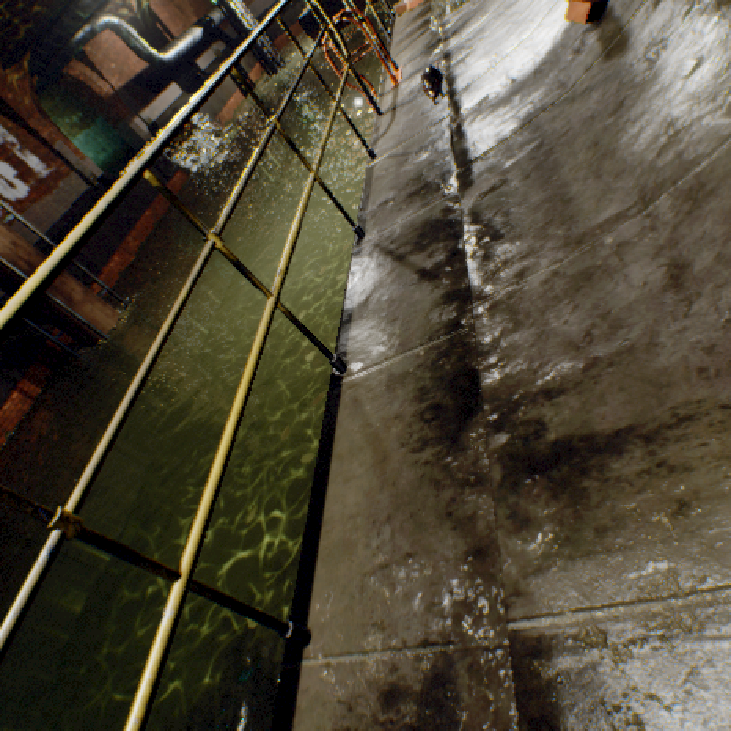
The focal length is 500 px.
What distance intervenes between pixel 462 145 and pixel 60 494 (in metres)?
11.1

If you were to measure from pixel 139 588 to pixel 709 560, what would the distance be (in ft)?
38.6

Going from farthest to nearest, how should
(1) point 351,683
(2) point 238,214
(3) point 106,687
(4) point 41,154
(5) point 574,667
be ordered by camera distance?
1. (2) point 238,214
2. (4) point 41,154
3. (3) point 106,687
4. (1) point 351,683
5. (5) point 574,667

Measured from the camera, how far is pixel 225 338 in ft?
51.9

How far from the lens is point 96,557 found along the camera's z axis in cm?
1090

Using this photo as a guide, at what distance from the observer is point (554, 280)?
192cm

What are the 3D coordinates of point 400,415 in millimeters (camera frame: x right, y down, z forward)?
(148, 209, 2156)

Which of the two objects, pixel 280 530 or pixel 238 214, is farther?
pixel 238 214

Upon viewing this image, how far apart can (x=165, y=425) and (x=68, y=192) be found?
8.71 meters

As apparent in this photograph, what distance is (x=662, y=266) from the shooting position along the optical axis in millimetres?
1592

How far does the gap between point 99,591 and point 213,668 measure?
3317 mm

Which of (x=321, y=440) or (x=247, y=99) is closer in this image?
(x=321, y=440)

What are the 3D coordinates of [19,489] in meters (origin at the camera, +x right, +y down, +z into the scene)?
(-6.86, 2.44, 10.09)

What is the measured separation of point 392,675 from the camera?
1.51 metres

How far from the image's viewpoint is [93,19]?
15.9 m

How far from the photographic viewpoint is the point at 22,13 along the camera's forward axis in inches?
490

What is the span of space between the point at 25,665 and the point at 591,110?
470 inches

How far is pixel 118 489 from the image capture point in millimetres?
11802

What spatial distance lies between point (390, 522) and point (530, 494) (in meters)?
0.57

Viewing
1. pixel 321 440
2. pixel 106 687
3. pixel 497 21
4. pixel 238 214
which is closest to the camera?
pixel 321 440

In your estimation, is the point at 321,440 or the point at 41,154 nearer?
the point at 321,440

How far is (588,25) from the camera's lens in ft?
9.04

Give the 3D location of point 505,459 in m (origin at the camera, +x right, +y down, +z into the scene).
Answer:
(0.44, 0.29, 1.59)
